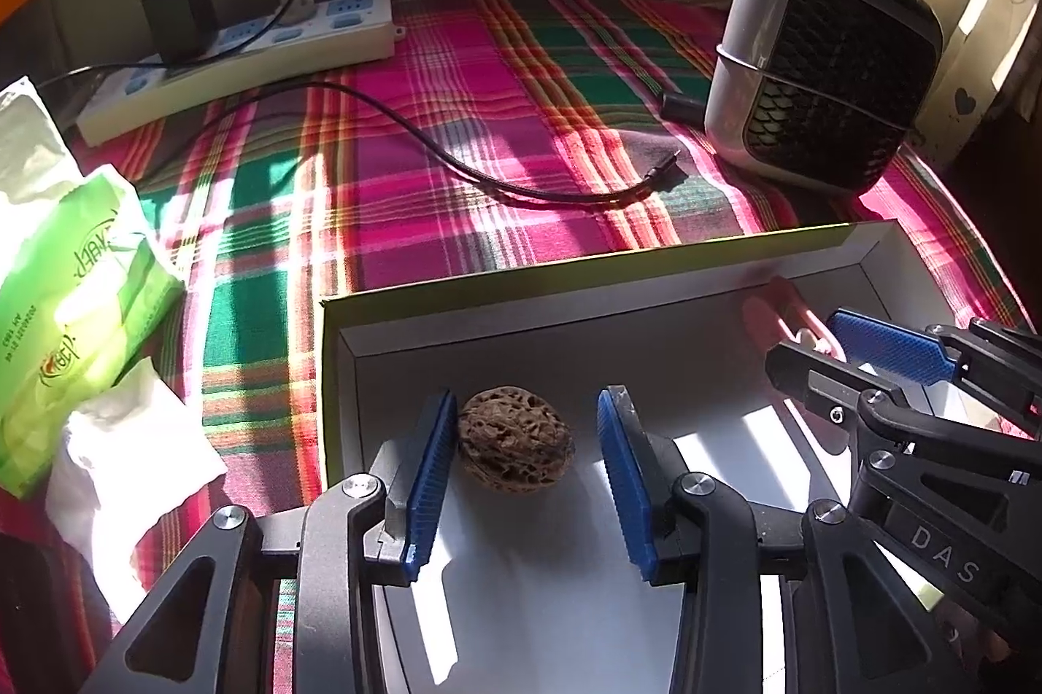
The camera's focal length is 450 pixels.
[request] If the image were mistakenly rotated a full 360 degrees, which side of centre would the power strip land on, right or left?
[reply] Left.
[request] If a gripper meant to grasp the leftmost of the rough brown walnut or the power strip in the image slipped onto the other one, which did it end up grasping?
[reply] The rough brown walnut.
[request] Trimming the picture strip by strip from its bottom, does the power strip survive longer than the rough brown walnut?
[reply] Yes.
